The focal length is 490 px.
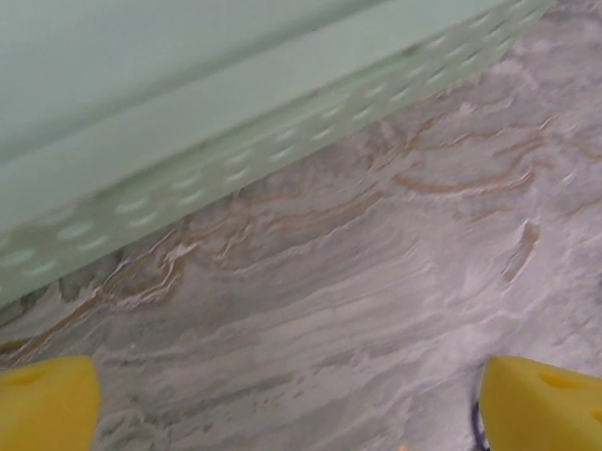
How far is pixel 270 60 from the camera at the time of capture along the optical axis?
8.4 centimetres

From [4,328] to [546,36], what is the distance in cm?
22.4

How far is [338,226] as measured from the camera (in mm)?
165

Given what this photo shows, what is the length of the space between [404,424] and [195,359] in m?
0.07

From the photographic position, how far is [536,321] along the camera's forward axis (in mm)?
164

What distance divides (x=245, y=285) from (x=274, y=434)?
0.146 ft

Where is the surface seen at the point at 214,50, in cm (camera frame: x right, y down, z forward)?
(-3.2, -6.4, 17.4)

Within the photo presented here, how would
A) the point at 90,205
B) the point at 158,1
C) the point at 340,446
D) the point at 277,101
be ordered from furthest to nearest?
the point at 158,1 → the point at 340,446 → the point at 90,205 → the point at 277,101

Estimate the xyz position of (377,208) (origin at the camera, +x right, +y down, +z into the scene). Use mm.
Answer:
(26, -6, 168)

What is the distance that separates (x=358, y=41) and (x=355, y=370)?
0.334 feet

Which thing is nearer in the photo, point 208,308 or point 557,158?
point 208,308

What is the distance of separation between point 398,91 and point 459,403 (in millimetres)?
98

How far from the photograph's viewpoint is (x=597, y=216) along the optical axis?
0.18m

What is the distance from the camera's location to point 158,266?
0.503 ft

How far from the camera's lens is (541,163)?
18.1 cm

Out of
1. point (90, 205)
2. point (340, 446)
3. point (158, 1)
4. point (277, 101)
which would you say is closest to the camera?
point (277, 101)

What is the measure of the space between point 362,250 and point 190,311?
0.192 feet

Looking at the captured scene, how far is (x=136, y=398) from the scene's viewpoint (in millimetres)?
142

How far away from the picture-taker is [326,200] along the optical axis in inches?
6.56

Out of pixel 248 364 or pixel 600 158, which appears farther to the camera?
pixel 600 158

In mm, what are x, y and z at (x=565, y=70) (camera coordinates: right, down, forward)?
(105, -62, 194)

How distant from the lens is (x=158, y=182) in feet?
0.37

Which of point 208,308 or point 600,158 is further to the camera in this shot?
point 600,158
